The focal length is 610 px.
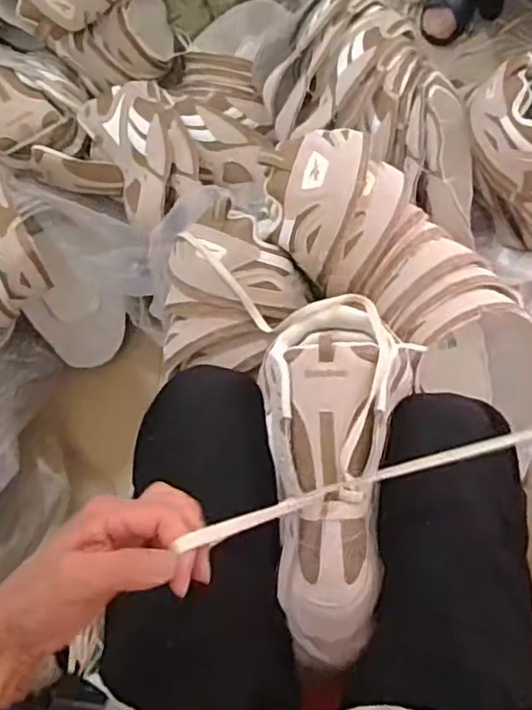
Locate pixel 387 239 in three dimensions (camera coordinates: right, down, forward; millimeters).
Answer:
(117, -114, 575)

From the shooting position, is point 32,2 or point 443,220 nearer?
point 443,220

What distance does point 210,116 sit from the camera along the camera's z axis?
0.808 metres

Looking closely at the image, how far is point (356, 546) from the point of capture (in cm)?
47.3

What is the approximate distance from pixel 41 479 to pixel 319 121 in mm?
594

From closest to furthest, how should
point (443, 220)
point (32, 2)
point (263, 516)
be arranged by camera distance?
point (263, 516) → point (443, 220) → point (32, 2)

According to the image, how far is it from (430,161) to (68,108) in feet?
1.640

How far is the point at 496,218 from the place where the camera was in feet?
2.891

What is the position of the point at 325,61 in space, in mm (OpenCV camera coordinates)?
(78, -385, 752)

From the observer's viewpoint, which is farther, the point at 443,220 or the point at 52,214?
the point at 52,214

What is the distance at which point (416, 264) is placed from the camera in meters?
0.586

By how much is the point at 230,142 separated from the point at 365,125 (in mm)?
190

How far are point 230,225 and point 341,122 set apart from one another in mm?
272

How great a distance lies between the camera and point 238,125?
2.665ft

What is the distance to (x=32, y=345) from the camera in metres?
0.858

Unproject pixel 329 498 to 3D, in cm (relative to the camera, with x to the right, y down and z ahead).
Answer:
(4.7, 10.3, 47.1)

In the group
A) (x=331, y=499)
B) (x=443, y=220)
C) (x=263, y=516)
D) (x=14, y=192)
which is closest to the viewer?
(x=263, y=516)

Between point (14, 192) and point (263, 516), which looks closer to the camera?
point (263, 516)

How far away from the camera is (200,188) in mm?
767

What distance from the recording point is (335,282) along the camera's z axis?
580 millimetres

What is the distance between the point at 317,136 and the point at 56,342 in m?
0.534

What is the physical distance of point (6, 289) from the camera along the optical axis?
67.0cm

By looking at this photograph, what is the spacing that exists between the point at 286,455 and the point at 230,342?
0.161m
